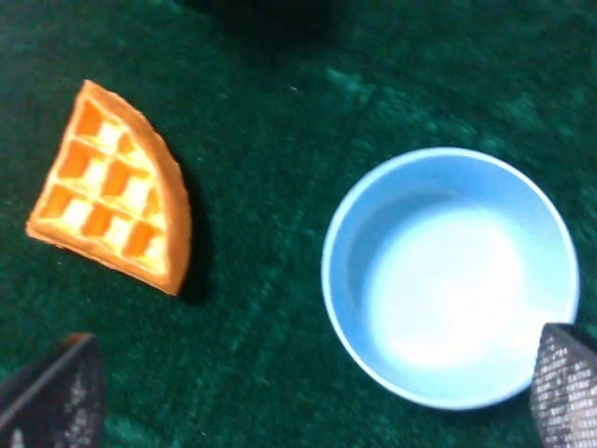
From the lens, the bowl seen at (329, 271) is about 0.262 m away.
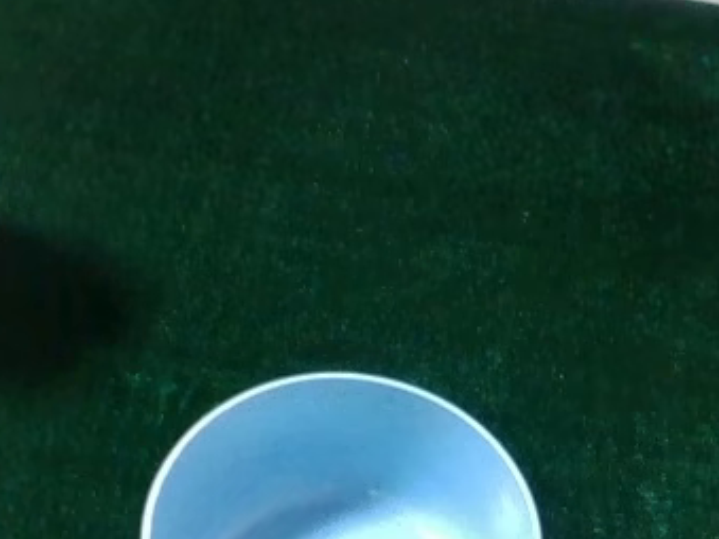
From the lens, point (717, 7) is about 0.659 m away.
